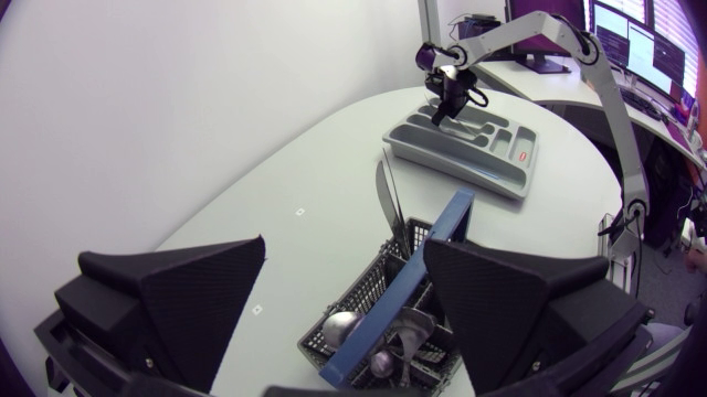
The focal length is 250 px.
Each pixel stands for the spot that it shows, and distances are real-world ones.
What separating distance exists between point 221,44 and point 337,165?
0.455m

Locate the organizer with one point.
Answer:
(464,139)

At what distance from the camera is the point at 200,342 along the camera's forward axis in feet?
0.173

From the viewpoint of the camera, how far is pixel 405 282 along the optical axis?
158 millimetres

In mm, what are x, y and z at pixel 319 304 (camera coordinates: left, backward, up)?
(38, -371, -204)

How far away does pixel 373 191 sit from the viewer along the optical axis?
0.545 meters

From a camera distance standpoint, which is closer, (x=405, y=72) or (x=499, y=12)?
(x=405, y=72)

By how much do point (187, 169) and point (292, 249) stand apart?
377mm

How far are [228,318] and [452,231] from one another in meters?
0.170

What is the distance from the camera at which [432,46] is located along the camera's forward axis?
450mm

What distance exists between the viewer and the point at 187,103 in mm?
524

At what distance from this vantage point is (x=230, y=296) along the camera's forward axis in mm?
70

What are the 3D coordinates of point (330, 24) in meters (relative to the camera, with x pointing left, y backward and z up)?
(0.043, -0.756, 0.544)

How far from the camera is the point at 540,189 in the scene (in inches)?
16.97

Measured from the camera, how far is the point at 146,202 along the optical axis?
505mm

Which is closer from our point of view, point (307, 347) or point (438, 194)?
point (307, 347)

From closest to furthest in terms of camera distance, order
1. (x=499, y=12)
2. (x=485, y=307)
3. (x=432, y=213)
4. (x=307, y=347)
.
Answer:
1. (x=485, y=307)
2. (x=307, y=347)
3. (x=432, y=213)
4. (x=499, y=12)

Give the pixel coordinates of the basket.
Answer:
(380, 289)

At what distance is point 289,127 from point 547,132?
82.9 centimetres
